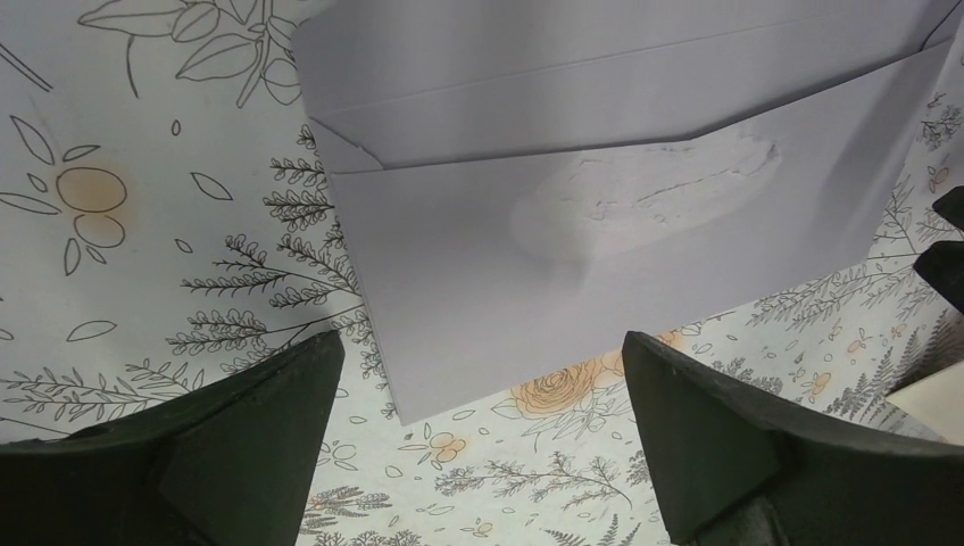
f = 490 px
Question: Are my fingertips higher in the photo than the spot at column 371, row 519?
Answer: Yes.

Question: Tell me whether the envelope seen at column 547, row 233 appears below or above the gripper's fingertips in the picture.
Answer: Above.

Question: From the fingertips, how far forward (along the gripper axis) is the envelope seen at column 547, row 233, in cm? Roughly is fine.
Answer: 3 cm.

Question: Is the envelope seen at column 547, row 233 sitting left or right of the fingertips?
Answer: Right.

